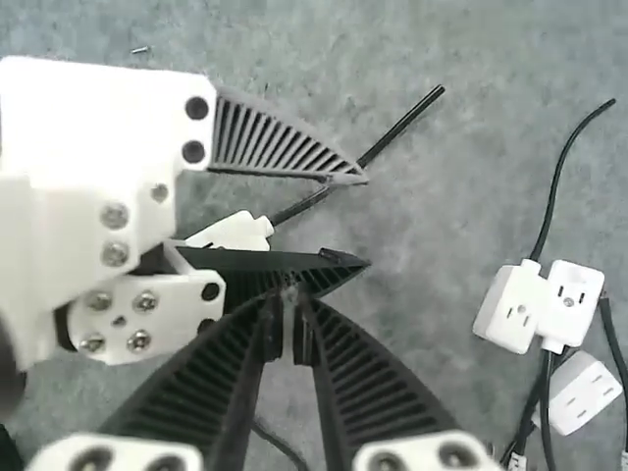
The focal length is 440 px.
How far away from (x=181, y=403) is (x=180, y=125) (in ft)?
0.206

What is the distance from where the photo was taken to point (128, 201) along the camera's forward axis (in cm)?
9.3

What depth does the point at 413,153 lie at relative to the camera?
272 mm

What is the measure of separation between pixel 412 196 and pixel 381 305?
70 mm

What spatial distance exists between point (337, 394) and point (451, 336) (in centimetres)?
20.6

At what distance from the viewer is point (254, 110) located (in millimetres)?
124

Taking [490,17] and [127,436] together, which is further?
[490,17]

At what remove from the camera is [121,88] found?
97mm

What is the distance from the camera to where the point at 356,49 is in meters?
0.265

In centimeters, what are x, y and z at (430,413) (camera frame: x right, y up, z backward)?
(2.0, -3.3, -8.3)

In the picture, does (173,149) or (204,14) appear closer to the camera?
(173,149)

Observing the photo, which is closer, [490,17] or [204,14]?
[204,14]

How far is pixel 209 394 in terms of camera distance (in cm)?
8.7

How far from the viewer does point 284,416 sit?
26.0 centimetres

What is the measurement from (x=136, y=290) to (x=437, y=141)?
21.5cm

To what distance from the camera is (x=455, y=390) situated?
278 mm

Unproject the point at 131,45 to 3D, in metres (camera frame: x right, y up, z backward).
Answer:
(-0.104, 0.104, -0.242)

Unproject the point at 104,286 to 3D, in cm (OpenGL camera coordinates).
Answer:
(-5.1, -1.2, -10.4)

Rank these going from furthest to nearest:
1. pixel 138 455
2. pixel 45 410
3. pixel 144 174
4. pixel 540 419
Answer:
pixel 540 419 > pixel 45 410 > pixel 144 174 > pixel 138 455

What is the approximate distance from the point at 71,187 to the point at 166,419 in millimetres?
47

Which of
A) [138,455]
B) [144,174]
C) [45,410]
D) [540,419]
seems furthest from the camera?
[540,419]

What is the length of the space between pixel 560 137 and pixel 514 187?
4.7 cm

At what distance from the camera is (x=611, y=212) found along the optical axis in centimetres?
29.7
